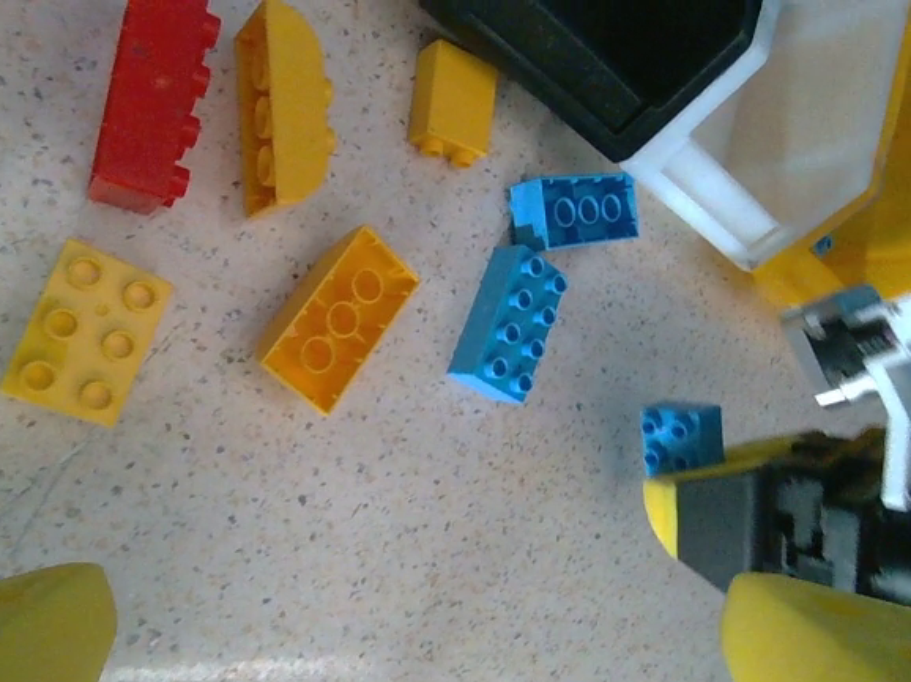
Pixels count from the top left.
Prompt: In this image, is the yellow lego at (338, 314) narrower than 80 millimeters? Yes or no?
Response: Yes

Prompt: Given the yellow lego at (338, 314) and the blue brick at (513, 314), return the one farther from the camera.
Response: blue brick

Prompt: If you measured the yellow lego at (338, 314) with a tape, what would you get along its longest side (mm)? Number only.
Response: 63

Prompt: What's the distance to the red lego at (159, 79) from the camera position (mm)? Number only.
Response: 173

